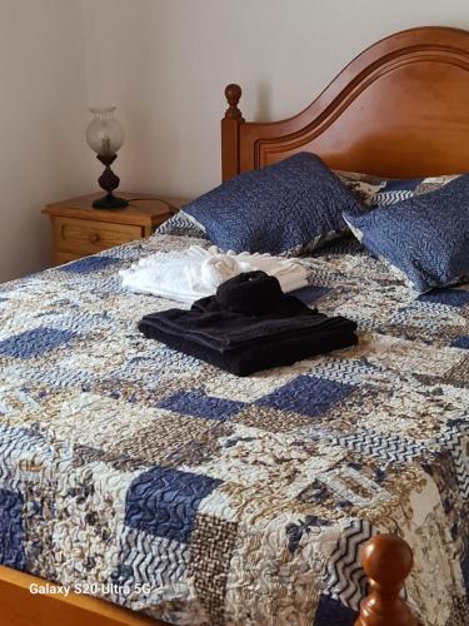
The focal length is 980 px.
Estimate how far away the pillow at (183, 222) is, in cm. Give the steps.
Opposite edges: (155, 231), (206, 235)
True size ≈ 17.2 cm
Size in pixels = sqrt((206 - 155)^2 + (235 - 231)^2) = 51 px
Distance from the camera = focal length * true size / size in pixels = 980 * 17.2 / 51 = 330.5 cm
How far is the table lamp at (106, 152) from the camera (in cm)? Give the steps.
Opposite edges: (102, 107), (112, 209)
True size ≈ 38.8 cm
Size in pixels = sqrt((112 - 102)^2 + (209 - 107)^2) = 102 px
Distance from the camera = focal length * true size / size in pixels = 980 * 38.8 / 102 = 372.8 cm
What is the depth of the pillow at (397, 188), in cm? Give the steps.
Opposite edges: (337, 171), (460, 174)
True size ≈ 39.2 cm
Size in pixels = sqrt((460 - 337)^2 + (174 - 171)^2) = 123 px
Distance from the camera = focal length * true size / size in pixels = 980 * 39.2 / 123 = 312.3 cm
